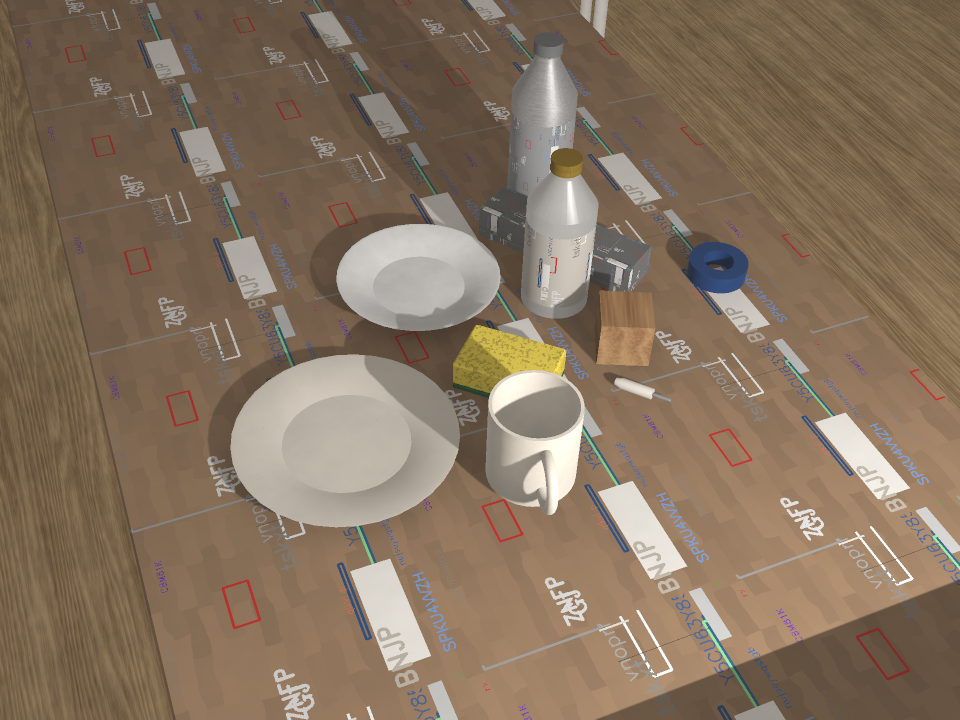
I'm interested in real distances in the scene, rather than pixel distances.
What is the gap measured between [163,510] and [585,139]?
697mm

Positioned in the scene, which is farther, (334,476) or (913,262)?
(913,262)

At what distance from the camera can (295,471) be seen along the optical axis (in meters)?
0.983

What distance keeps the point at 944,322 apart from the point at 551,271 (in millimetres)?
1394

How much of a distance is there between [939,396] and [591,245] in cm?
36.3

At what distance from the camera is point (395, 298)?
1.146m

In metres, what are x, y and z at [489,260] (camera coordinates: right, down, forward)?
(0.010, -0.104, 1.171)

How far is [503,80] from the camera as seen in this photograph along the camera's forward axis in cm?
145.6

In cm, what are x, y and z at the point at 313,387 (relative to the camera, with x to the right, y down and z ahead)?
(-15.6, 2.6, 104.8)

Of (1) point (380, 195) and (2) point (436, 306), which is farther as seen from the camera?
(1) point (380, 195)

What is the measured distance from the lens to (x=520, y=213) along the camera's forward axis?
3.929 feet

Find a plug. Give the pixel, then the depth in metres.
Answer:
[638, 389], 1.056 metres

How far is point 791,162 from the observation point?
2576mm

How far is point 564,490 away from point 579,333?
0.209 meters

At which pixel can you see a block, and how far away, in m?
[624, 328], 1.057 m

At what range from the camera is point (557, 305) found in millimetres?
1124

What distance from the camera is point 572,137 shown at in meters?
1.199

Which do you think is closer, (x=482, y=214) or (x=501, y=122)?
(x=482, y=214)

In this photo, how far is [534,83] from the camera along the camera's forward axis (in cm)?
114.6
